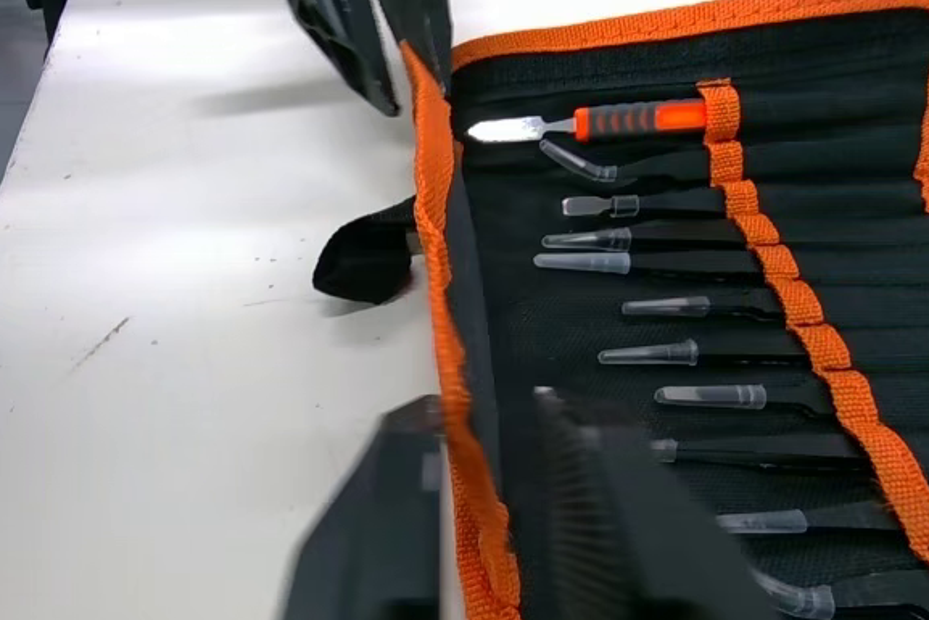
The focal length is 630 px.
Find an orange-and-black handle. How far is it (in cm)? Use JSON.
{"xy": [601, 123], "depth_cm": 19.2}
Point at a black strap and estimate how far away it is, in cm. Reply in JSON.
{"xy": [364, 260], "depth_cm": 17.0}
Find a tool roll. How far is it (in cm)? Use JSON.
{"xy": [738, 281], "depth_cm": 16.5}
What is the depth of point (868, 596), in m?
0.117
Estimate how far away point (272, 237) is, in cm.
19.8
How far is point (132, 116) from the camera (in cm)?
24.1
